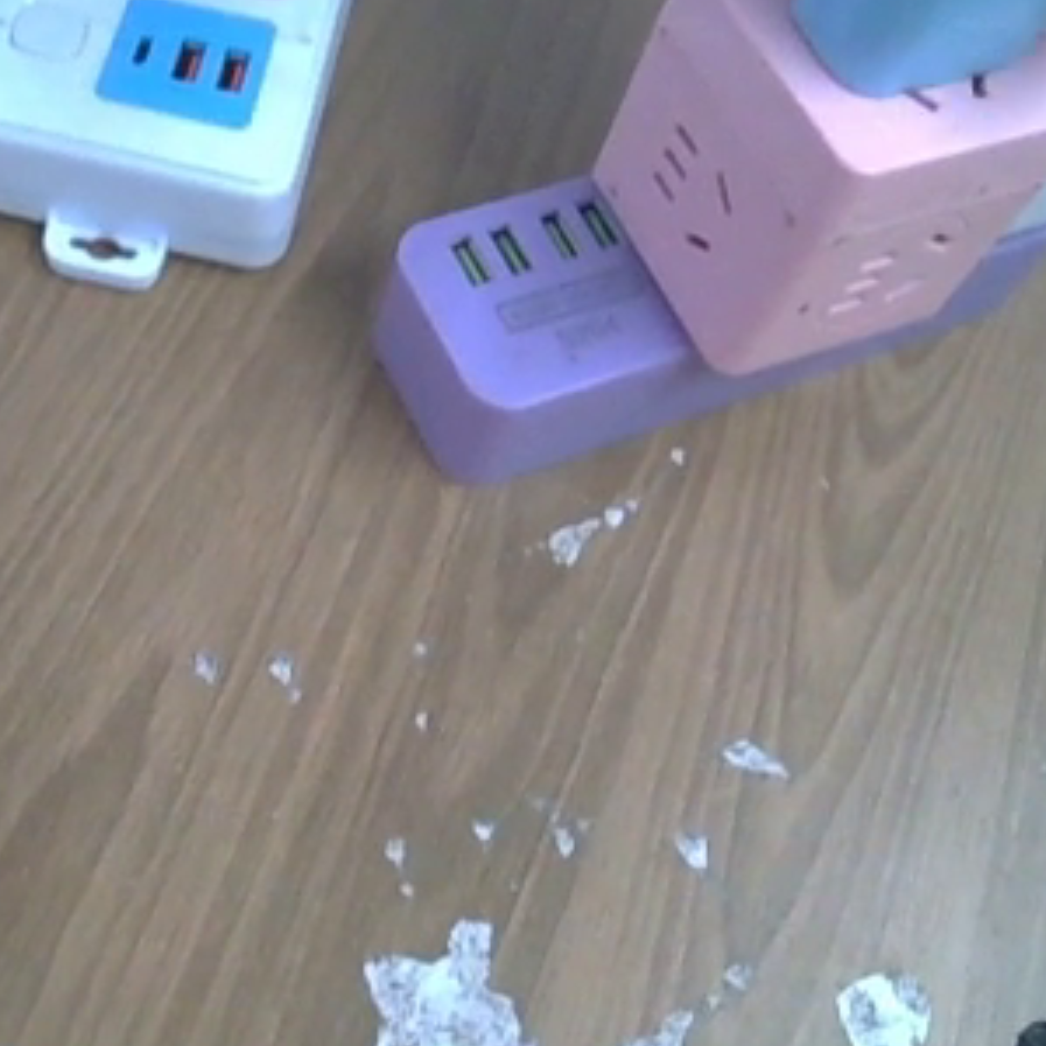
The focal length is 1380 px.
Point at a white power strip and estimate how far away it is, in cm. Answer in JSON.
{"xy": [131, 99], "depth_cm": 29.4}
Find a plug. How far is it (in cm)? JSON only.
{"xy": [806, 215], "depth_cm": 23.9}
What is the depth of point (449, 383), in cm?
27.9
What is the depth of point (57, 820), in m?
0.26
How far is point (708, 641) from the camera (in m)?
0.29
